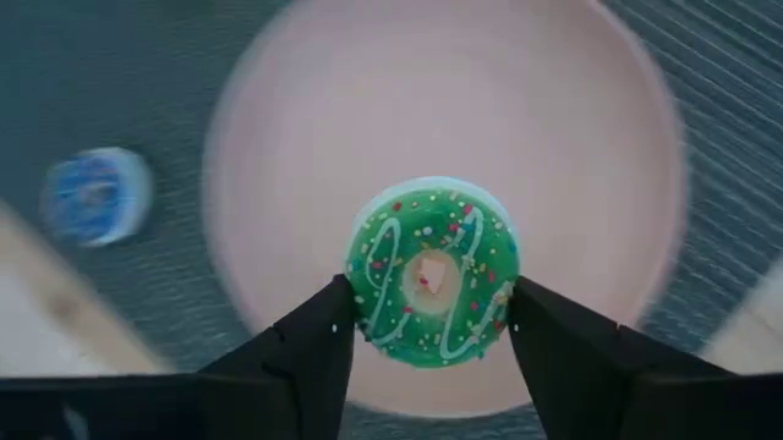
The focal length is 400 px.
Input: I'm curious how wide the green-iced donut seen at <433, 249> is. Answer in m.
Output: Close to 0.041 metres.
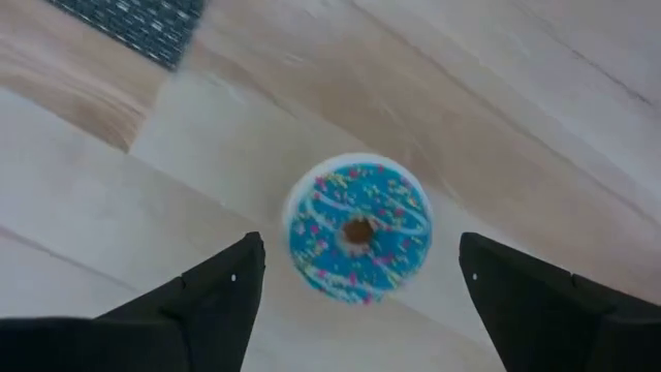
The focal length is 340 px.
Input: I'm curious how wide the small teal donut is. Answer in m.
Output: Close to 0.044 metres.
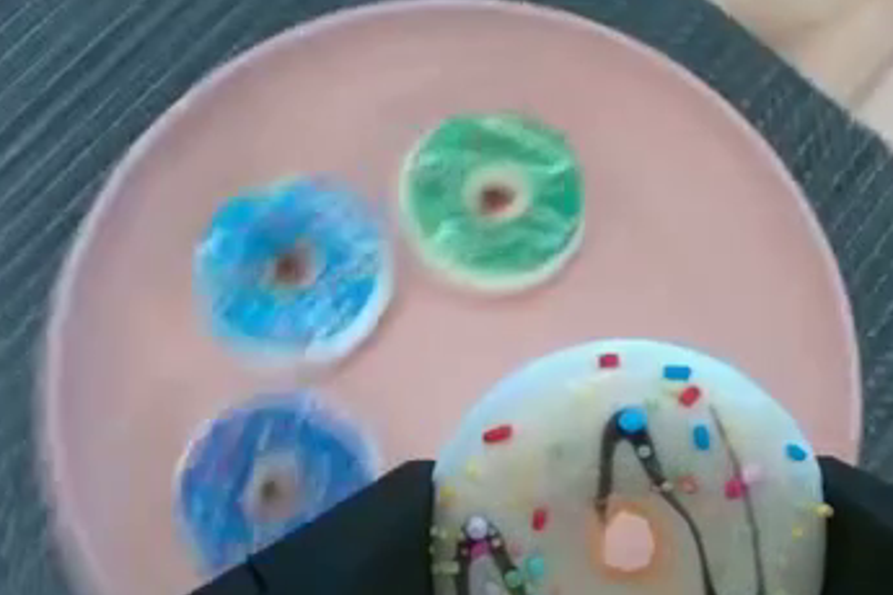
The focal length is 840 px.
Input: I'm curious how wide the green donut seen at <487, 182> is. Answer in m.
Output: Close to 0.046 metres.
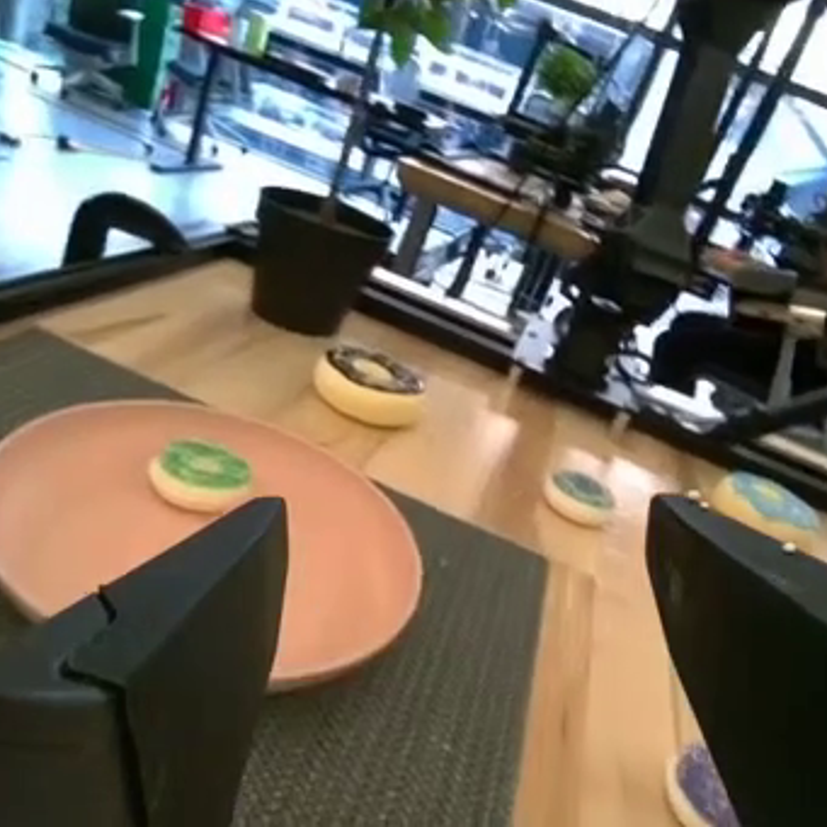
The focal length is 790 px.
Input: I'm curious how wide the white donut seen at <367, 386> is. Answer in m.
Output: Close to 0.081 metres.
